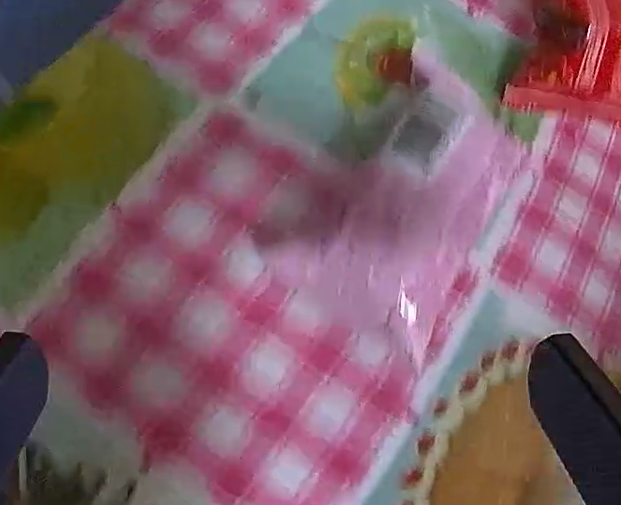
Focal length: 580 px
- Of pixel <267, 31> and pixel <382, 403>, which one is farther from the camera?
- Pixel <267, 31>
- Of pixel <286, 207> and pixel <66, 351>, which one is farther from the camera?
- Pixel <286, 207>
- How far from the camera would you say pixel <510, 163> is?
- 19.8 centimetres
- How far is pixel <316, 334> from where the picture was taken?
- 20.0 centimetres
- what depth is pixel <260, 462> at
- 18.2 centimetres
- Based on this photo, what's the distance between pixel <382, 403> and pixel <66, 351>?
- 11.0 centimetres
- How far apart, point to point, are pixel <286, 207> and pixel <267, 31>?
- 8.5 centimetres
